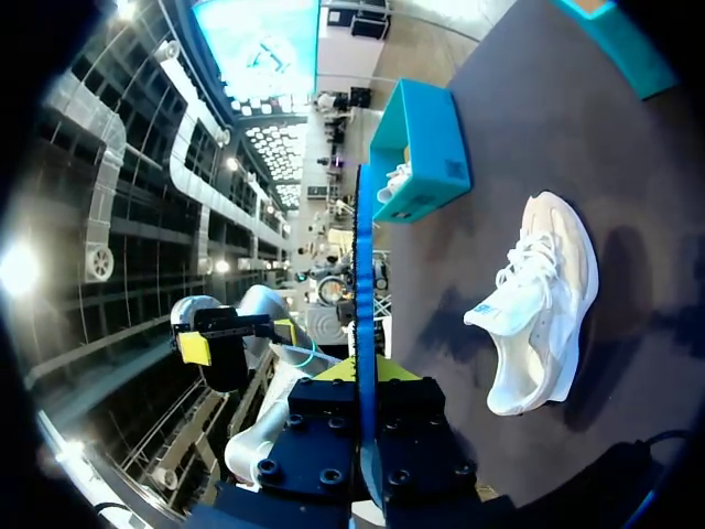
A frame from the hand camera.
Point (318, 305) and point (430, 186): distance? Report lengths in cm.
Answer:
312.4
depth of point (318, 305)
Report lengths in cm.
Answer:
337.3
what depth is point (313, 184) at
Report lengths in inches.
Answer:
257.4
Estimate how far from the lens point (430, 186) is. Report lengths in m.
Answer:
0.450
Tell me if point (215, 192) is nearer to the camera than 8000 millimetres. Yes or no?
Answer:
Yes.
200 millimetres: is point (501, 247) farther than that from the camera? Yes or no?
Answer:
Yes.
